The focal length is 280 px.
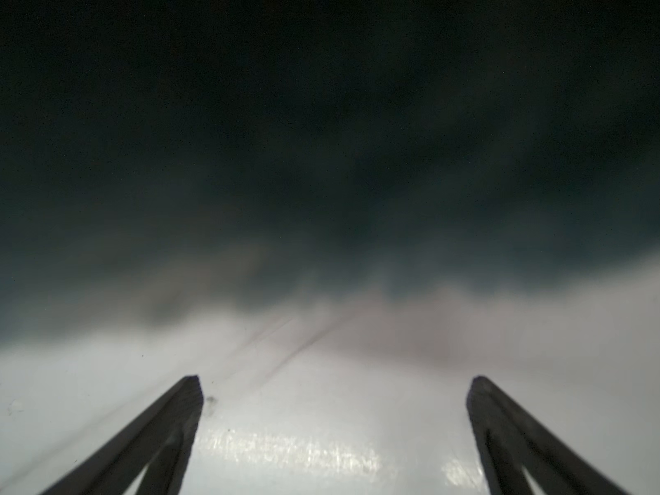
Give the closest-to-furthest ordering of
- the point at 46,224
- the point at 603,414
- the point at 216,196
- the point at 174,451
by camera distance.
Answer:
the point at 174,451
the point at 603,414
the point at 216,196
the point at 46,224

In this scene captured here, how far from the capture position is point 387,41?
18.2 cm

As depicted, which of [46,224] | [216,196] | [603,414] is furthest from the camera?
[46,224]

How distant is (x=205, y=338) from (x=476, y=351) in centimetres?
16.3

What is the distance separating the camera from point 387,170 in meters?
0.172

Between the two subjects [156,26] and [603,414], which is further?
[156,26]

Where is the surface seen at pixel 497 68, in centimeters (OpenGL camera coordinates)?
(10.5, 10.5, -16.8)

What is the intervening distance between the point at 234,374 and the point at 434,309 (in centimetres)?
12.6

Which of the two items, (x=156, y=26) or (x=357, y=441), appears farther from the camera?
(x=156, y=26)

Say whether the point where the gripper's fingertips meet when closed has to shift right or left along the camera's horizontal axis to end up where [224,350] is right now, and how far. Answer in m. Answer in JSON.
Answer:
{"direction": "left", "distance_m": 0.069}

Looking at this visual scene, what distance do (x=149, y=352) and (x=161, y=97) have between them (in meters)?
0.177

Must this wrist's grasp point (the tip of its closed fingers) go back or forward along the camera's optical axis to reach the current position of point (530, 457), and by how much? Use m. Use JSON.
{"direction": "back", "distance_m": 0.028}

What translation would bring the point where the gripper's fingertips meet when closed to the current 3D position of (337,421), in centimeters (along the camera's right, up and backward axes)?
(0.2, -4.4, -6.2)

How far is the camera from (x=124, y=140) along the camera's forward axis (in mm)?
217

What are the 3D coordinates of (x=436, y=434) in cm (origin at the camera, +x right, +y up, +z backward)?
(5.6, -9.2, -14.9)

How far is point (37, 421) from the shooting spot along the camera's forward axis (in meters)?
0.197

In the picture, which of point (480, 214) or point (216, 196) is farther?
point (216, 196)

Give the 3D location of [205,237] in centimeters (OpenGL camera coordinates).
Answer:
(-8.6, 0.7, -19.2)

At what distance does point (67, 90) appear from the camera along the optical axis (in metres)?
0.237

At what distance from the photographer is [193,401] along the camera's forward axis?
9.5 cm

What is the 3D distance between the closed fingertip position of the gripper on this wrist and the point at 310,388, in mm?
75

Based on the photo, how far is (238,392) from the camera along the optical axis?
0.566ft

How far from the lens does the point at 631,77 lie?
0.153 m

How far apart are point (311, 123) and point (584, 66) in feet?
0.550

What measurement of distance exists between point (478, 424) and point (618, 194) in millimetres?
145

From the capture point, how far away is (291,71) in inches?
7.53

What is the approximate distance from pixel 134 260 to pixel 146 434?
16.3 cm
